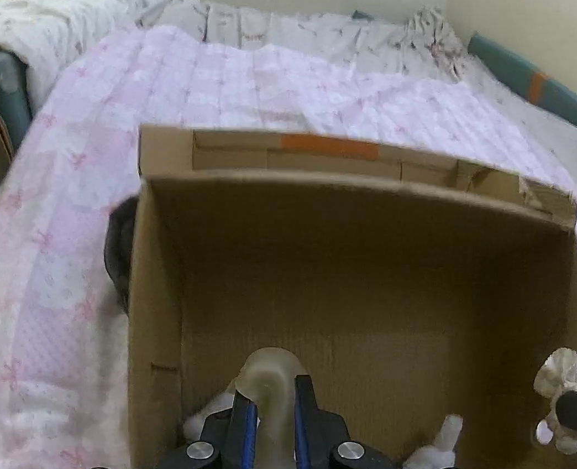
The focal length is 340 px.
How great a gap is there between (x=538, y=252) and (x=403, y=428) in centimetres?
17.3

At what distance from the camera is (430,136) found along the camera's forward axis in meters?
0.556

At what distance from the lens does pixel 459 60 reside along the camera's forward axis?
1.144 metres

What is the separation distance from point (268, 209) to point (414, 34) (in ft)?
4.884

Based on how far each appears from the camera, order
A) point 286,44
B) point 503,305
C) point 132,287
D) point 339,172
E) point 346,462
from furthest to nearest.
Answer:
point 286,44 > point 339,172 > point 503,305 > point 132,287 > point 346,462

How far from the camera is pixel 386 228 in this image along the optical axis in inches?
7.71

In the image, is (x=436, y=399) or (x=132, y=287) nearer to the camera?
(x=132, y=287)

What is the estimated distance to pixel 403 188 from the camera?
0.525ft

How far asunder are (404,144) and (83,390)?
1.753 ft

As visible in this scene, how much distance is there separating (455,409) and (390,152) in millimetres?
250

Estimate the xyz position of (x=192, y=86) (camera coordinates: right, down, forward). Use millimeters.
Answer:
(-173, -284, 581)

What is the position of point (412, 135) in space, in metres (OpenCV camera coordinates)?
(0.211, -0.177, 0.545)

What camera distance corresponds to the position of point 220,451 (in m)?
0.070

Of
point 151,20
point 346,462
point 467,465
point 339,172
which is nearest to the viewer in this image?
point 346,462

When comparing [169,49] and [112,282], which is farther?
[169,49]

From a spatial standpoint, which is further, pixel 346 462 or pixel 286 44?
pixel 286 44

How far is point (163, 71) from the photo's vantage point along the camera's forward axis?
54.5 cm

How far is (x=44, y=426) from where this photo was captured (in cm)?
16.4

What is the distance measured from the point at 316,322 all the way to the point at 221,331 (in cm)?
6.5

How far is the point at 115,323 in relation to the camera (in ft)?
0.794

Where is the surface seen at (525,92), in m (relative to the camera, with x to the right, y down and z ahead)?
(0.882, -0.580, 0.978)

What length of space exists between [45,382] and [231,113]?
1.534ft

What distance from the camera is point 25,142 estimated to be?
32.0cm
